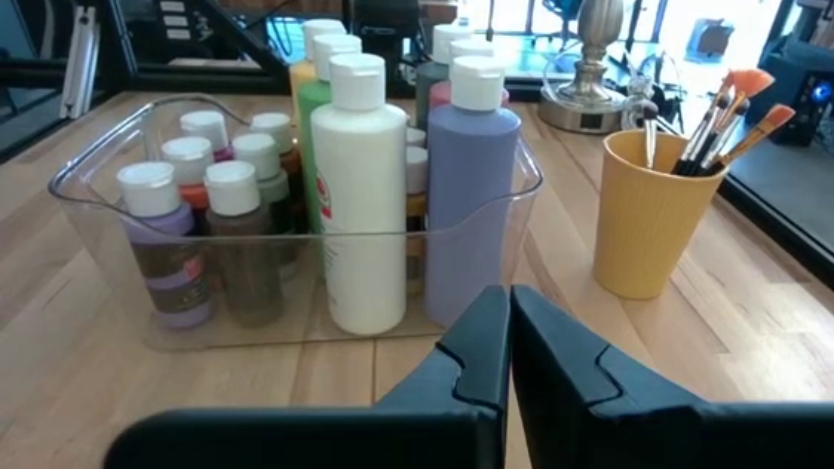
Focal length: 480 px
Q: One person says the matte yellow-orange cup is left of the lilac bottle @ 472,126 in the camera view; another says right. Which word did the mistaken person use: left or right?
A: left
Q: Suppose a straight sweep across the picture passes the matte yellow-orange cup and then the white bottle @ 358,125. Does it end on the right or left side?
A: left
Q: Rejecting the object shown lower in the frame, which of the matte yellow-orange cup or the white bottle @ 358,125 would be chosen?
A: the white bottle
